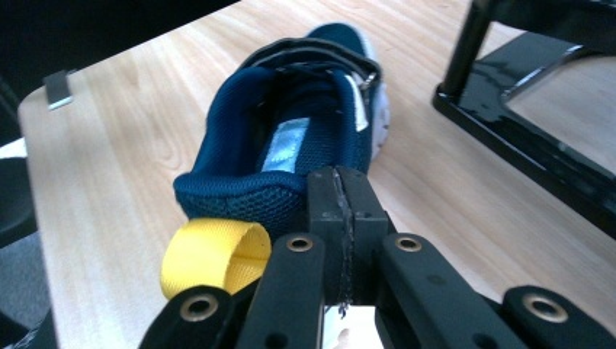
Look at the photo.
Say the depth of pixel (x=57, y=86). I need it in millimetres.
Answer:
301
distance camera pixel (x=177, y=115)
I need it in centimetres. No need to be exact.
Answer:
26
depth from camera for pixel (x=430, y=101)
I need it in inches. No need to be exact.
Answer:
10
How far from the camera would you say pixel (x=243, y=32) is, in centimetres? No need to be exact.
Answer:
32
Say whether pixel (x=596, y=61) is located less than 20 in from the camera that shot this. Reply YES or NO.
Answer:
YES
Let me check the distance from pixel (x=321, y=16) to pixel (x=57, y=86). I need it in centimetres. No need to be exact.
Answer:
27
